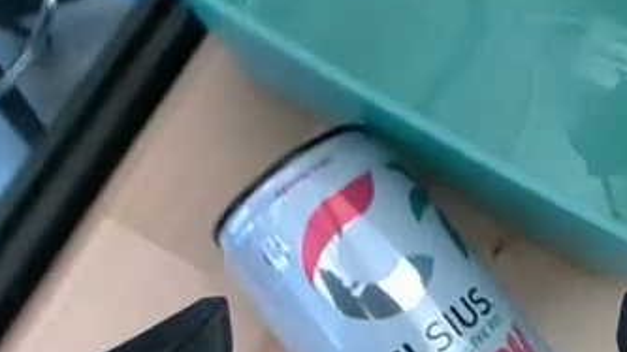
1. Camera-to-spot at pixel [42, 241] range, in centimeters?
19.7 cm.
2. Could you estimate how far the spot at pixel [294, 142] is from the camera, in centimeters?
20.9 cm.
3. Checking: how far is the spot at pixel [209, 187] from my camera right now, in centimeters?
20.6 cm.
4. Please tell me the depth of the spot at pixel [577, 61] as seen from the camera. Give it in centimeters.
21.0 cm.
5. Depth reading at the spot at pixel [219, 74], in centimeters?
21.7 cm.
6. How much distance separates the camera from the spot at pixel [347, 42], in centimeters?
21.5 cm.
